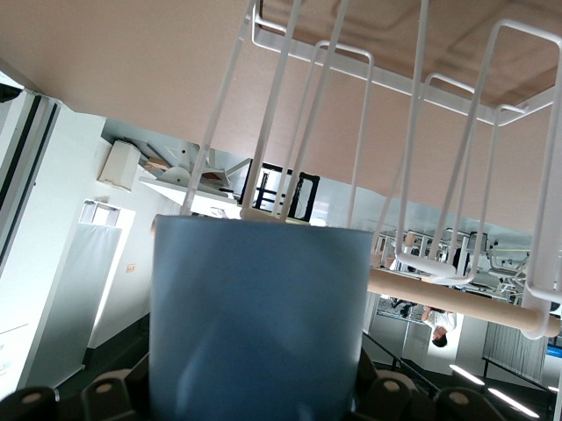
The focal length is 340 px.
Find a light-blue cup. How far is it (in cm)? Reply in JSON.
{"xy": [256, 317], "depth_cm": 9.0}
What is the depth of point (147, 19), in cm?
28.9
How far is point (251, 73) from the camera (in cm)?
33.7
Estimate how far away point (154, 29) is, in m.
0.30
